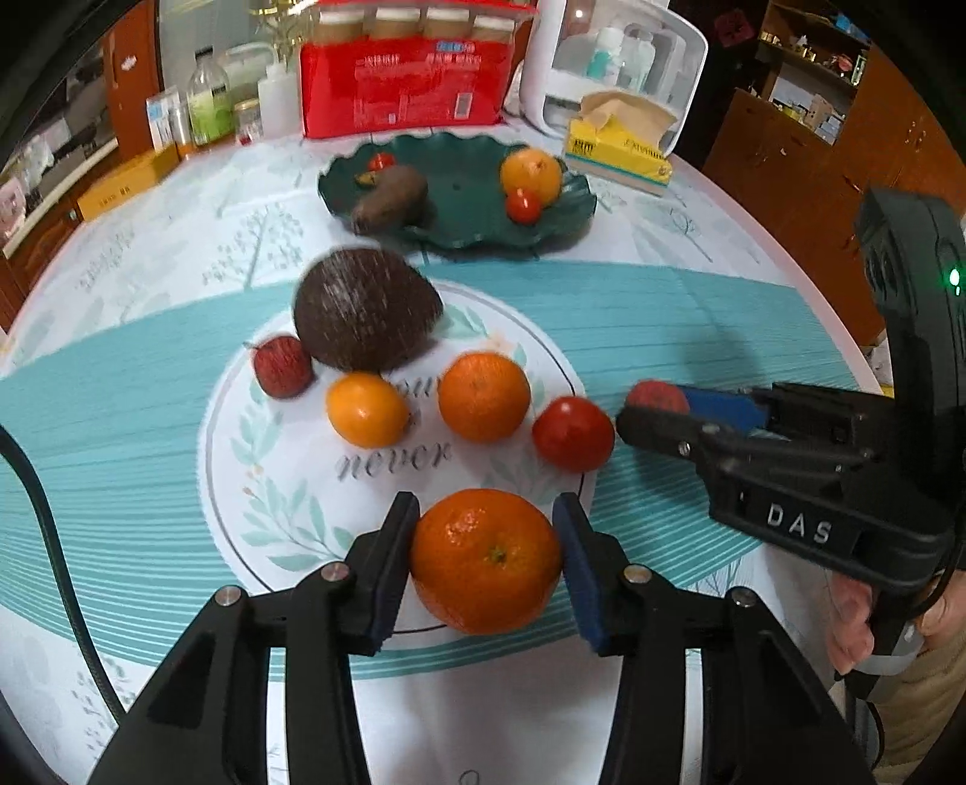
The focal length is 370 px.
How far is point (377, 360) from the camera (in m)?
0.16
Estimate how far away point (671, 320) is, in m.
0.24
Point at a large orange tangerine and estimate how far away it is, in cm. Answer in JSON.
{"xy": [486, 559], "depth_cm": 9.2}
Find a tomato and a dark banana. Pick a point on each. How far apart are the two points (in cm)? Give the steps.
Tomato: pixel (572, 432), depth ≈ 15.3 cm
Dark banana: pixel (390, 198), depth ≈ 18.7 cm
Gap in the image plane ≈ 16.1 cm
Depth gap = 18.7 − 15.3 = 3.4 cm
Distance = √(gap in the image plane² + depth gap²) = √(16.1² + 3.4²) = 16.5 cm
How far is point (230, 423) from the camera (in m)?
0.16
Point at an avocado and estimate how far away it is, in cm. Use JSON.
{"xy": [366, 310], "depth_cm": 14.8}
